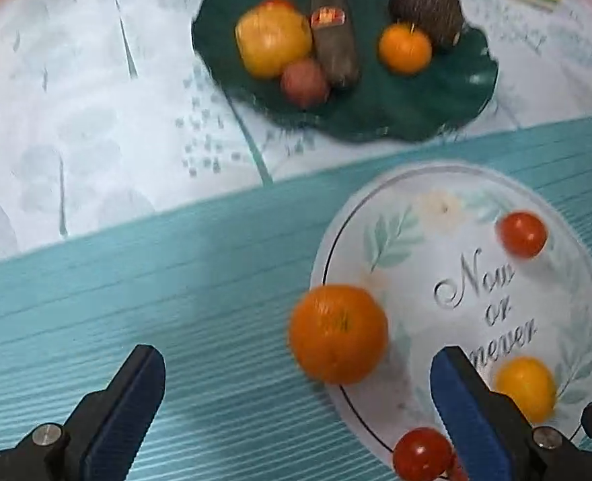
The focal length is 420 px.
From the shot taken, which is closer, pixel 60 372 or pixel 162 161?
pixel 60 372

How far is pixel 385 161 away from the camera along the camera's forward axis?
26.0 centimetres

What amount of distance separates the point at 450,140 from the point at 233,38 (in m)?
0.178

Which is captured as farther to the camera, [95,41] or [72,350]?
[95,41]

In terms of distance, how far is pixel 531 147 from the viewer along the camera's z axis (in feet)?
0.918

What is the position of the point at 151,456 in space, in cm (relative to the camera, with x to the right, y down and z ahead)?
(-6.9, 10.3, 17.0)

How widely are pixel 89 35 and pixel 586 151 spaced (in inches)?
17.87

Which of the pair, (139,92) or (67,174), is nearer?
(67,174)

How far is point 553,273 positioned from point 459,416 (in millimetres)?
189

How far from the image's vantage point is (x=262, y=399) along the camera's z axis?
0.618ft

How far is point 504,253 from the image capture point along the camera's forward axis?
234 millimetres

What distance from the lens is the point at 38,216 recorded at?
22.5 cm

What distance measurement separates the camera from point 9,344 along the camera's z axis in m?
0.187

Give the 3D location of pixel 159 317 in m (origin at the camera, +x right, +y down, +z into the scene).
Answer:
(-0.071, 0.040, 0.203)

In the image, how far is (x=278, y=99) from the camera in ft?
0.836

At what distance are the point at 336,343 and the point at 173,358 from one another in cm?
8.3

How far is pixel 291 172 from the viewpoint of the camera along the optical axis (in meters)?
0.250

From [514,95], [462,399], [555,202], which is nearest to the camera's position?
[462,399]

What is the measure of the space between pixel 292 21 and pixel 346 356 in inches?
8.30

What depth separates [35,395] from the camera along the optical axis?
17.6cm

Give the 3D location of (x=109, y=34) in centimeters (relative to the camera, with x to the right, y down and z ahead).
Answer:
(-16.8, -18.6, 31.2)

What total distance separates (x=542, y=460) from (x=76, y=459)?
3.69 inches

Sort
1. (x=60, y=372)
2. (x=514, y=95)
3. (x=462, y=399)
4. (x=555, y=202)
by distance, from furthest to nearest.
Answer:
(x=514, y=95) → (x=555, y=202) → (x=60, y=372) → (x=462, y=399)
